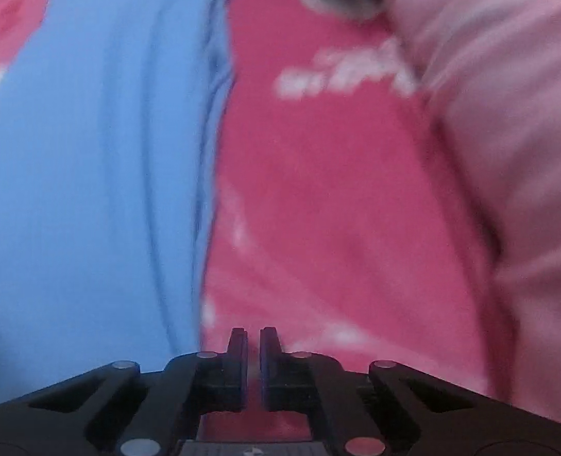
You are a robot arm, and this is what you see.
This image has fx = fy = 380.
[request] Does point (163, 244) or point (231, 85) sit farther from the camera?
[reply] point (231, 85)
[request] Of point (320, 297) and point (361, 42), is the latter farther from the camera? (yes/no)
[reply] yes
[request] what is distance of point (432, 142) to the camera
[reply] 215 mm
